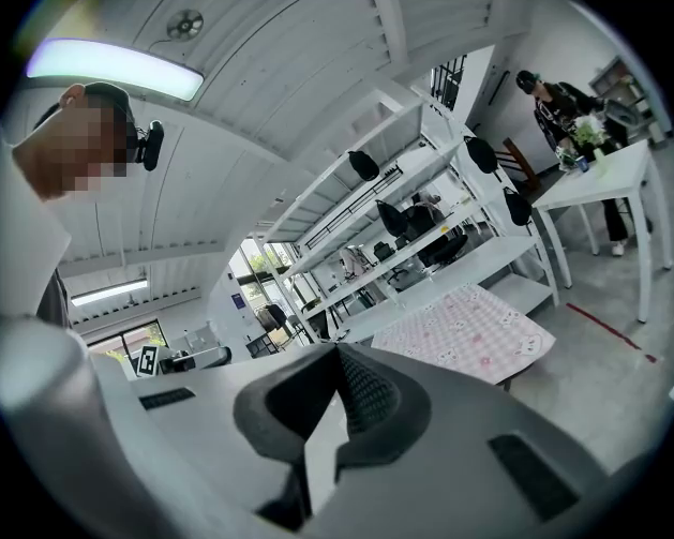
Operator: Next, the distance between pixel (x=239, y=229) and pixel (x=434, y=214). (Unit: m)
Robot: 3.05
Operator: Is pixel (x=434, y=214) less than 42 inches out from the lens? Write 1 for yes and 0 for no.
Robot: 0
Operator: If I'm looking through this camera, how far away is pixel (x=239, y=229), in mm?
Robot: 2418
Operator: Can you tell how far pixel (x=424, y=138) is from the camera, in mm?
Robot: 1212
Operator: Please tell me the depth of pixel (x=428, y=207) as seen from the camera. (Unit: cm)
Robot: 203
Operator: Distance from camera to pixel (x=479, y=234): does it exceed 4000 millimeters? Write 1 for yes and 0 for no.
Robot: 0
